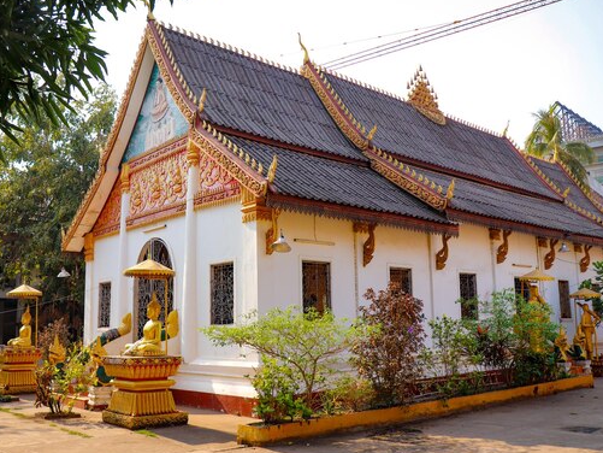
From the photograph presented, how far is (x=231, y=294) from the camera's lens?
10781 mm

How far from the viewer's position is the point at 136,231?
13.7 m

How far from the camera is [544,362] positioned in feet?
41.0

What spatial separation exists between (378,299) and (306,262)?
1936 millimetres

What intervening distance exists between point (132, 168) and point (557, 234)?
1069 centimetres

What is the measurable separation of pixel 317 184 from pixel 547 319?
205 inches

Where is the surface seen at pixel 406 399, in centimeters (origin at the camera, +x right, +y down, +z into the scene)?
(161, 265, 973)

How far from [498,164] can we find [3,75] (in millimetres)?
17814

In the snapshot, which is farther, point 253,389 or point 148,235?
point 148,235

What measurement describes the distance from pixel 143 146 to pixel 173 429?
6829 mm

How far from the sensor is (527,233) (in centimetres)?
1512

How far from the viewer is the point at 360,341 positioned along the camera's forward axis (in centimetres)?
917

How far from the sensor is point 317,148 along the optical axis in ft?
42.6

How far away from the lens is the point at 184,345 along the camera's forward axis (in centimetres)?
1118

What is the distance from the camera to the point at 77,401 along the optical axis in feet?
38.8

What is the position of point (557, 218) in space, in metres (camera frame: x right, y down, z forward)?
(7.35, -0.23, 18.18)

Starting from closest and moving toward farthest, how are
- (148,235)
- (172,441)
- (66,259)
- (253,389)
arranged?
(172,441), (253,389), (148,235), (66,259)

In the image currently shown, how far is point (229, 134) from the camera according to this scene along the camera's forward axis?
11.8 m

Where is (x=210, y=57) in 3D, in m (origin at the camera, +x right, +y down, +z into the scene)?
(-2.00, -3.69, 13.68)

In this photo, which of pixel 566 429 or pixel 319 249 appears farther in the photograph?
pixel 319 249

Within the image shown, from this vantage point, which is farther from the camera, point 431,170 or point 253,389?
point 431,170

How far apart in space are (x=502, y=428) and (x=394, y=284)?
97.3 inches

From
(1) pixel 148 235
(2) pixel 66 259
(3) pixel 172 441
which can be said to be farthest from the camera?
(2) pixel 66 259
